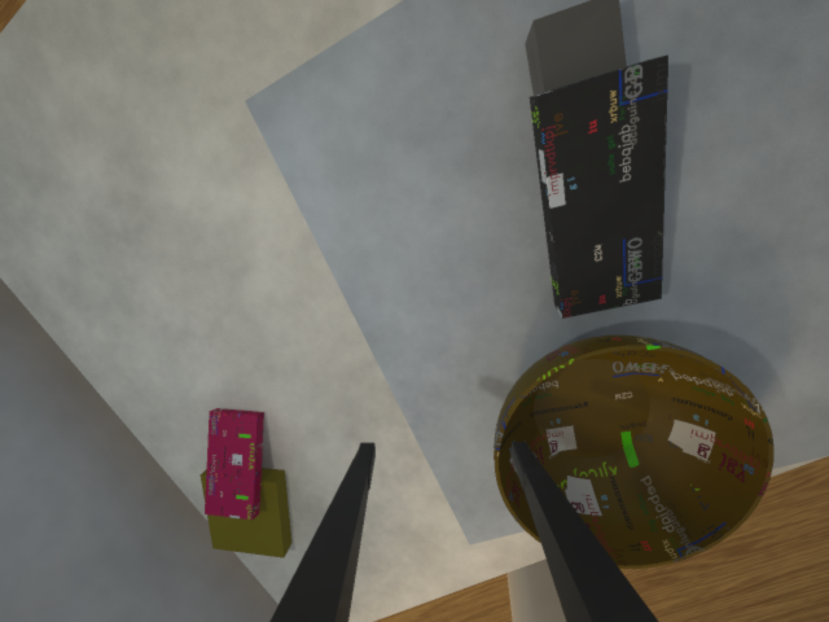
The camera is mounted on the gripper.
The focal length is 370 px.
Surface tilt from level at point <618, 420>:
0 deg
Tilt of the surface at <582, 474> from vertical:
46 deg
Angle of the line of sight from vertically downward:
17 deg
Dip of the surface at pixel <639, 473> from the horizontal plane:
49 deg
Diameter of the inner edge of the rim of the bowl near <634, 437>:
15cm
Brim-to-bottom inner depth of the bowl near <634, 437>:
7cm
